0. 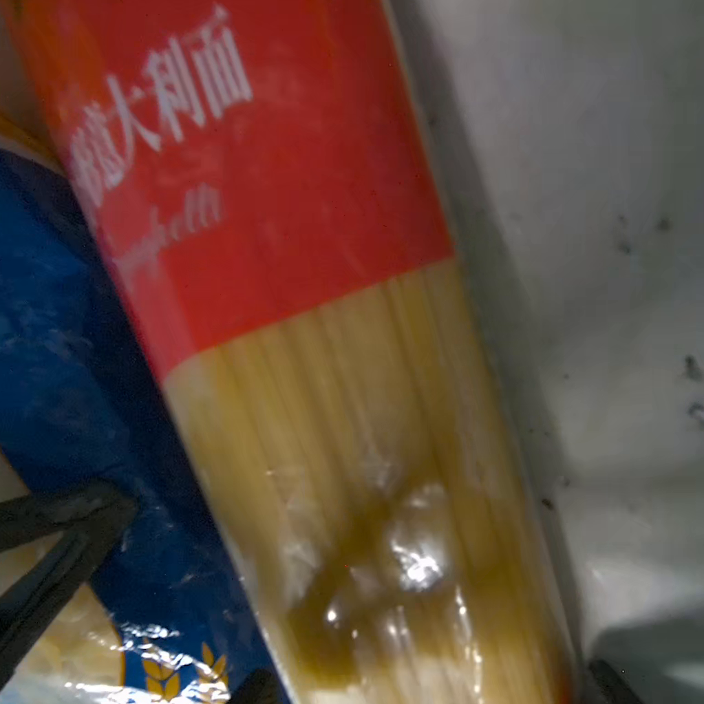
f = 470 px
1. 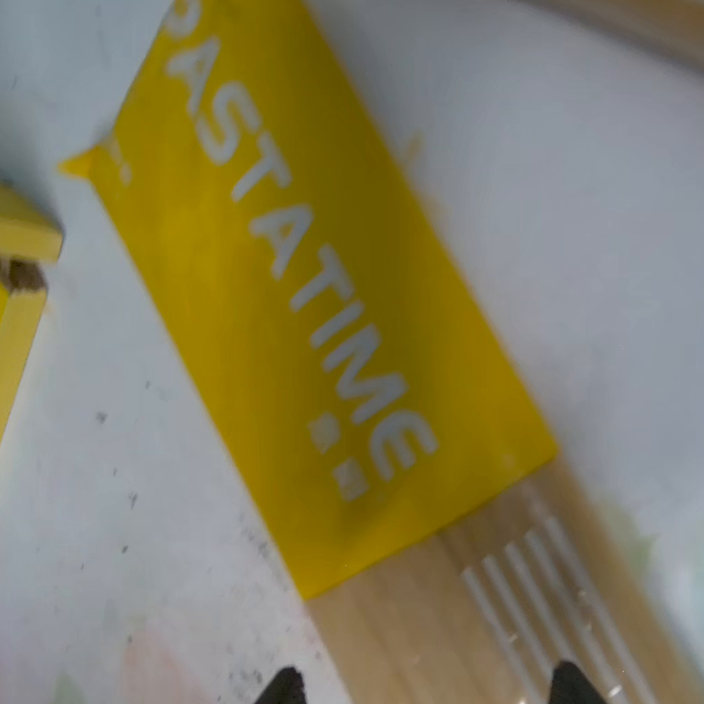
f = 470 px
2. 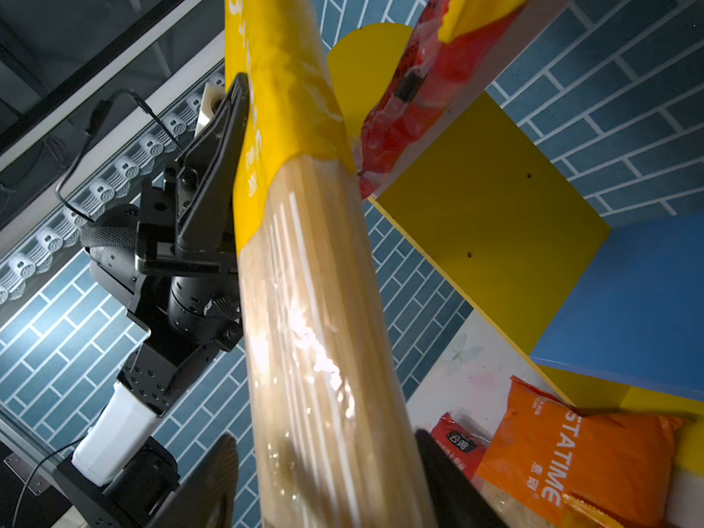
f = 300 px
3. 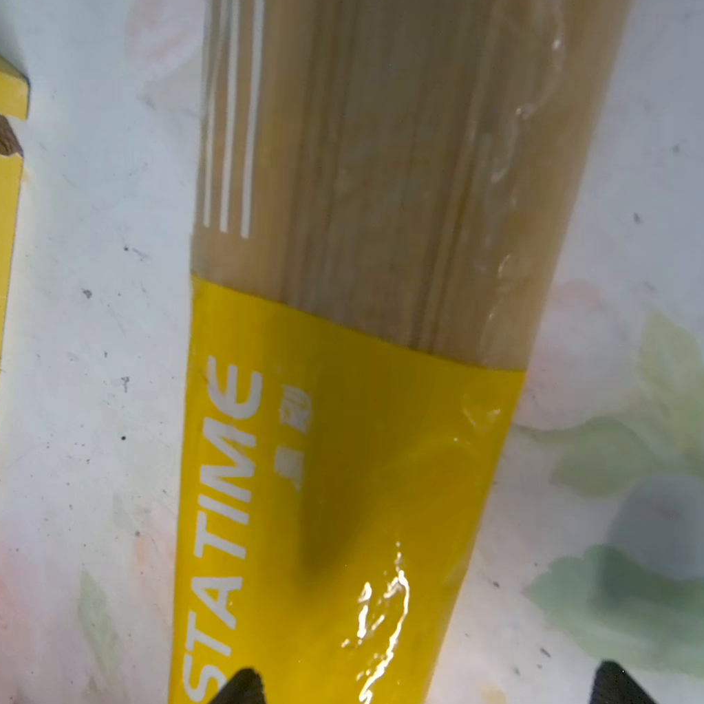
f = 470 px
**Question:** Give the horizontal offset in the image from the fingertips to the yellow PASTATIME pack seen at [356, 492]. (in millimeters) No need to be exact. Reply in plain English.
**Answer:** Approximately 13 millimeters left.

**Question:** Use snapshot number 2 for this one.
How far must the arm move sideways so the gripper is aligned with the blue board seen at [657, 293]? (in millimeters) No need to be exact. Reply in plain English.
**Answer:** I'd say 325 millimeters right.

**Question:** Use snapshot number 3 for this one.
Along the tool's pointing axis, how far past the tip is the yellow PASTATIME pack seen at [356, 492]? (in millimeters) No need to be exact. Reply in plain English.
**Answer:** The yellow PASTATIME pack seen at [356, 492] is 24 millimeters ahead.

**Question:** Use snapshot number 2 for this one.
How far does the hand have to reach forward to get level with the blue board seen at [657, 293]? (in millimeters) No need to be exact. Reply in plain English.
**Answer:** Looks like 181 millimeters.

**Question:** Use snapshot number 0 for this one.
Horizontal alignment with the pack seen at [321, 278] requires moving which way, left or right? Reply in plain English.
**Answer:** I'm going with left.

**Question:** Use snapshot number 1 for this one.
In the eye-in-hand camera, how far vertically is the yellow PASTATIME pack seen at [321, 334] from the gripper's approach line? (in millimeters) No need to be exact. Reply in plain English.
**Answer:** 46 millimeters up in the wrist view.

